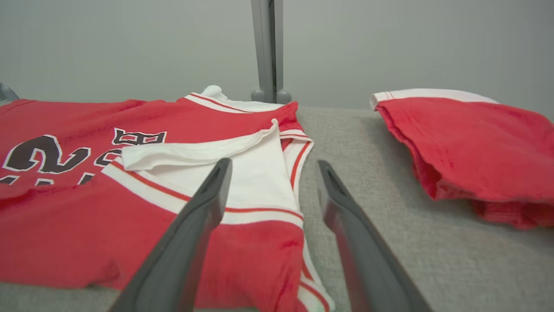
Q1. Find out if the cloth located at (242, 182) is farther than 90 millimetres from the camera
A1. yes

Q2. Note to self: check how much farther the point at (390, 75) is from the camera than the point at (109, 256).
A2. Subtracting the depth of the point at (109, 256) from that of the point at (390, 75) gives 377 millimetres.

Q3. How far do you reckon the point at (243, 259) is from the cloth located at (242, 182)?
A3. From the point at (243, 259) to the cloth located at (242, 182) it is 63 millimetres.

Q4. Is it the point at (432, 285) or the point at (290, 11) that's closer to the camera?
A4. Depth-wise, of the point at (432, 285) and the point at (290, 11), the nearer is the point at (432, 285).

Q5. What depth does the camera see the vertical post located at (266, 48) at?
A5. Seen from the camera, the vertical post located at (266, 48) lies at a depth of 511 millimetres.

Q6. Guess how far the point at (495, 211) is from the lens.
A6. From where the picture was taken, the point at (495, 211) is about 130 millimetres away.

